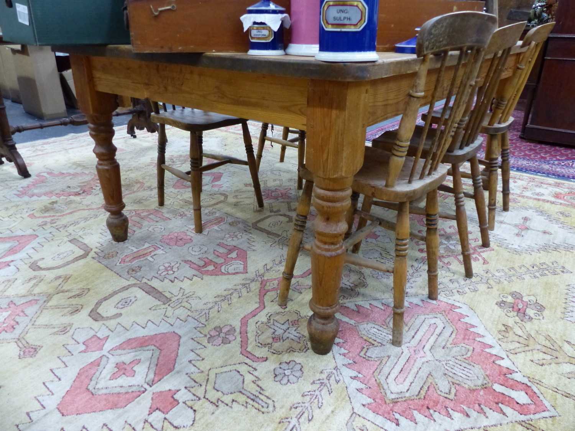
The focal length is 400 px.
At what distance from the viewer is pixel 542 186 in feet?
8.66

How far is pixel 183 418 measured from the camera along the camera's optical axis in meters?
1.07

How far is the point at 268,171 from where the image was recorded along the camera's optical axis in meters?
2.89

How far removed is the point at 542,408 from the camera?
3.62 ft

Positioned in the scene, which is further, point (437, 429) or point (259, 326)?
point (259, 326)

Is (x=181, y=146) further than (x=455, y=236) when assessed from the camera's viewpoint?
Yes

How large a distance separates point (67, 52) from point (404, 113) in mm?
1320

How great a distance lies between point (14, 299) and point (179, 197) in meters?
1.10

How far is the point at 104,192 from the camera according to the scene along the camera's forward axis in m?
1.82

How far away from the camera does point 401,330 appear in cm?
133

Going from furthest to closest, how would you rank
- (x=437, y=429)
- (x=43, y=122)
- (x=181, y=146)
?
(x=43, y=122) > (x=181, y=146) > (x=437, y=429)

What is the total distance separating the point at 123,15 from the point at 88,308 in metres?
1.06

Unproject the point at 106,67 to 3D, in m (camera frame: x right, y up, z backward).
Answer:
(-0.69, 0.57, -1.54)

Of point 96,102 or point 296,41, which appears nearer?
point 296,41

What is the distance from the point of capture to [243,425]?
105 cm

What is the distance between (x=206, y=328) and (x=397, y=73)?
101cm

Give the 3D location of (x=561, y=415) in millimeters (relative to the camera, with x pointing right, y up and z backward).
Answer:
(738, -541, -1084)

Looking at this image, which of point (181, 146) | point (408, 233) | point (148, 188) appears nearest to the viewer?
point (408, 233)

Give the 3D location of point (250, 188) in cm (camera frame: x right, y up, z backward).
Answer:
(-24, 17, -261)

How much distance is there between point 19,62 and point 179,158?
2548mm

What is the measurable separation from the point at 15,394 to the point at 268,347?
0.73m

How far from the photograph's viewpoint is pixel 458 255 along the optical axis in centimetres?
186

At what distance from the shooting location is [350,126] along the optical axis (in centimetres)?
98
